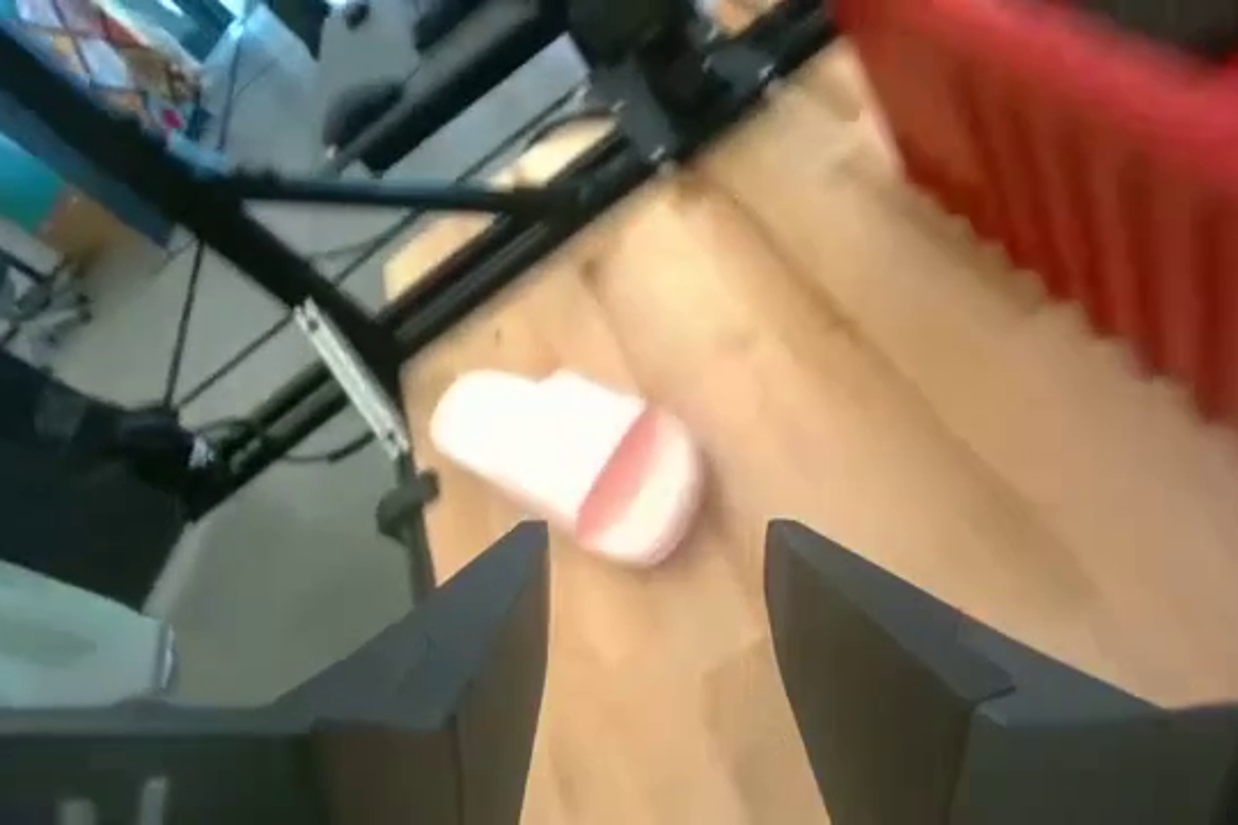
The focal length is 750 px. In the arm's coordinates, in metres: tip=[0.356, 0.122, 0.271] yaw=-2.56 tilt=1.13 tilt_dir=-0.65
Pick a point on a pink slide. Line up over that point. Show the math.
Pink slide: pixel (567, 457)
Spot straight below the gripper: (1033, 821)
Error right in the image ~ -0.185 m
Error up in the image ~ 0.209 m
Image right, in the arm's axes = (cos(yaw), sin(yaw)) = (cos(-2.56), sin(-2.56)) = (-0.836, -0.549)
Image up, in the arm's axes = (-sin(yaw), cos(yaw)) = (0.549, -0.836)
Move = error right * image right + error up * image up = -0.185 * (-0.836, -0.549) + 0.209 * (0.549, -0.836) = (0.269, -0.073) m
Target = tip + move = (0.356, 0.122) + (0.269, -0.073) = (0.625, 0.049) m
Distance to move = sqrt(0.269**2 + (-0.073)**2) = 0.279 m
Lined up to begin with (within 0.02 m)? 0.279 >= 0.02, so no
